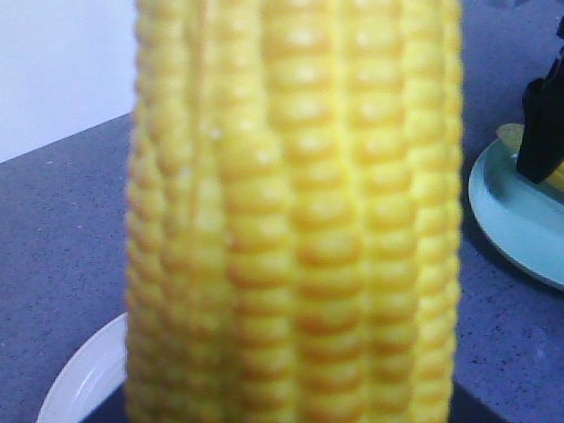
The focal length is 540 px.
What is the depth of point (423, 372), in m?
0.077
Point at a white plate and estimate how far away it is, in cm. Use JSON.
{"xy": [95, 370], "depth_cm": 38.9}
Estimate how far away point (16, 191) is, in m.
0.553
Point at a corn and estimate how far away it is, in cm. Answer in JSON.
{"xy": [294, 220], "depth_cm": 6.9}
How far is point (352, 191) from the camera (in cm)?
7.0
